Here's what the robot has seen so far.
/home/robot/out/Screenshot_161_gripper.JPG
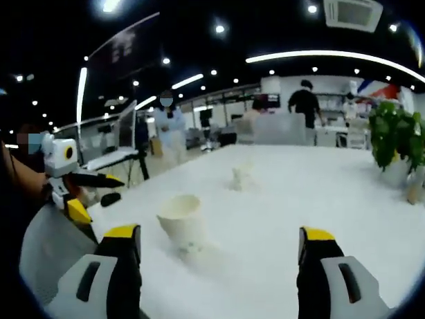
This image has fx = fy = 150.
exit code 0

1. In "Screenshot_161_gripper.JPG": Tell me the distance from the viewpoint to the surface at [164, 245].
0.26m
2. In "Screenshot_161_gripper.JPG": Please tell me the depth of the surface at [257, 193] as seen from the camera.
0.42m
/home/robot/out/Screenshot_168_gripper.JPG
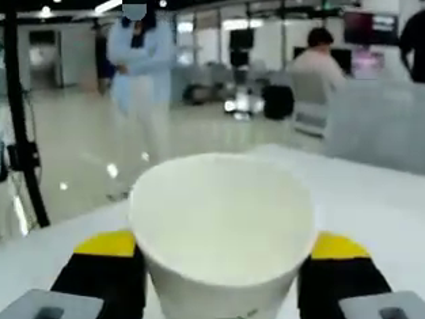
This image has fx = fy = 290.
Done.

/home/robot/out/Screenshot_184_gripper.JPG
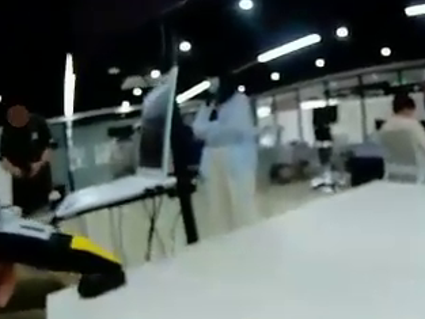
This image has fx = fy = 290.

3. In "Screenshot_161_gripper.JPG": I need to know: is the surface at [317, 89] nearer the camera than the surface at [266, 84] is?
Yep
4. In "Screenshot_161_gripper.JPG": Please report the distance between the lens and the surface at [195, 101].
5.47m
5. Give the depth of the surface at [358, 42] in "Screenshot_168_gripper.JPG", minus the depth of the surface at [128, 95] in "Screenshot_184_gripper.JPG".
-3.80m
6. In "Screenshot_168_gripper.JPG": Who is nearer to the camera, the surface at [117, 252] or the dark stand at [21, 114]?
The surface at [117, 252]
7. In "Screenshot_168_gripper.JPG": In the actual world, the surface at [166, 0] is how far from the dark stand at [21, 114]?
5.62m
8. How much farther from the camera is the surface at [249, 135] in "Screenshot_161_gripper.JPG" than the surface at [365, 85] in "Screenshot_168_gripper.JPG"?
1.54m
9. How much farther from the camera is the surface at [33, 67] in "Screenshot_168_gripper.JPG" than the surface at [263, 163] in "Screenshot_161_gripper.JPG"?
4.22m
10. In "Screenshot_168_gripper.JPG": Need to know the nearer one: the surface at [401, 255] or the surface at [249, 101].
The surface at [401, 255]
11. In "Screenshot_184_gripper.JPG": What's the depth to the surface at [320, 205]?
0.80m
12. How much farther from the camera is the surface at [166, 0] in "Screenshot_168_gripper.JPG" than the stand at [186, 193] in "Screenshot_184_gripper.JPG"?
4.43m
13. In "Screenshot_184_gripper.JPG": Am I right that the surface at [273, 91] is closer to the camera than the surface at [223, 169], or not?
Nope
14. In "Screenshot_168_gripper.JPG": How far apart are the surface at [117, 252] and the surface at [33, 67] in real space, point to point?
6.35m
